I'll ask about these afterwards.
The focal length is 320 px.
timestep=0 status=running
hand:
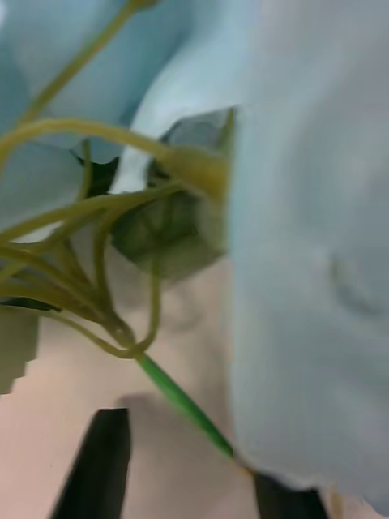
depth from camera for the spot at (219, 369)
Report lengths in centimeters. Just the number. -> 11.2
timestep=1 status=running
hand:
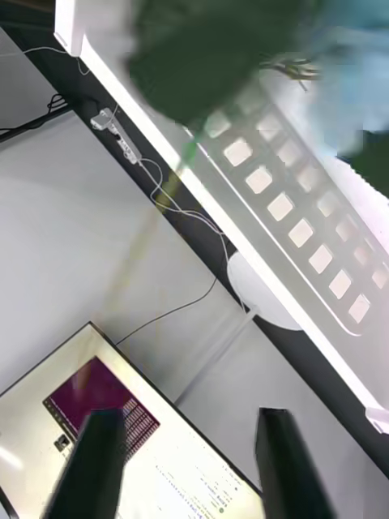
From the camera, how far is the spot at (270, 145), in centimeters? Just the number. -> 24.6
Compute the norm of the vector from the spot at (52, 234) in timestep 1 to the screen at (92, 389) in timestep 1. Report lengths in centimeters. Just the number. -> 78.1
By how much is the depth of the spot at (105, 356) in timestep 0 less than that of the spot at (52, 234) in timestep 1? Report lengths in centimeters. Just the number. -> 149.7
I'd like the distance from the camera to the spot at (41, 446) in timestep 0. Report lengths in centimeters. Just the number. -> 11.1
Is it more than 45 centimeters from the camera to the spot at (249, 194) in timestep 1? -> no
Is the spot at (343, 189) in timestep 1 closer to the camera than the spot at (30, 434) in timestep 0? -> no
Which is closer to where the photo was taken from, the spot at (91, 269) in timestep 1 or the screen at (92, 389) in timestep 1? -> screen at (92, 389) in timestep 1
